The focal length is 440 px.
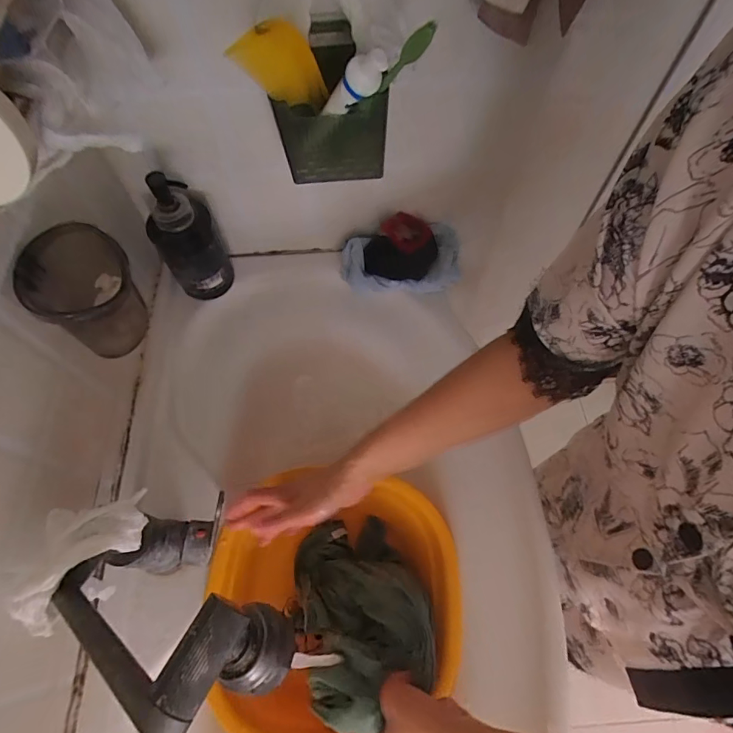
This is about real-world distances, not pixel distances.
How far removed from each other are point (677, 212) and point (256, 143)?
0.458 meters

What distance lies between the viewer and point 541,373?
1.288 feet

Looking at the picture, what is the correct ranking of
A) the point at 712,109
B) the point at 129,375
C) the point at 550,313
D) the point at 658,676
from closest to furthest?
1. the point at 712,109
2. the point at 550,313
3. the point at 658,676
4. the point at 129,375

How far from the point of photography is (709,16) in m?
0.519

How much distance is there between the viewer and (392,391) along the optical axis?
72.9 centimetres

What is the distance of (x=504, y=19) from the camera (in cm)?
37.9

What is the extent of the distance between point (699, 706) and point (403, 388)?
48.9 cm

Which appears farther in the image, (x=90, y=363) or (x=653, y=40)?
(x=653, y=40)

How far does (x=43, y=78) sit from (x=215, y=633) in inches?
14.49

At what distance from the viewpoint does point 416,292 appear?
645 millimetres

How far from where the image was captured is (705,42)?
539 mm

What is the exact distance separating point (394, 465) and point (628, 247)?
275mm

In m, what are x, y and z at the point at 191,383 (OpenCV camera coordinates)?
(-0.251, 0.024, 0.637)

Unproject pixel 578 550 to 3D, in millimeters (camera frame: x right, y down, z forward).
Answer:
(220, 191, 461)

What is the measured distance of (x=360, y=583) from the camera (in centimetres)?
50.0

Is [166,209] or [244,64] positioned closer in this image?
[244,64]

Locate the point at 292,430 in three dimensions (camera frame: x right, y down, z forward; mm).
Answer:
(-117, 100, 700)

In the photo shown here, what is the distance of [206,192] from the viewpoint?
58.8 centimetres

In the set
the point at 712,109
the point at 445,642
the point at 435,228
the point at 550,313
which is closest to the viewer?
the point at 712,109

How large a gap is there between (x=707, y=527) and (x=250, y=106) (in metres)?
0.565

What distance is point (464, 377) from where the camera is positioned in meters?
0.423

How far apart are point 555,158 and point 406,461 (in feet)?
1.725

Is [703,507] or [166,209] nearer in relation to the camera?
[703,507]
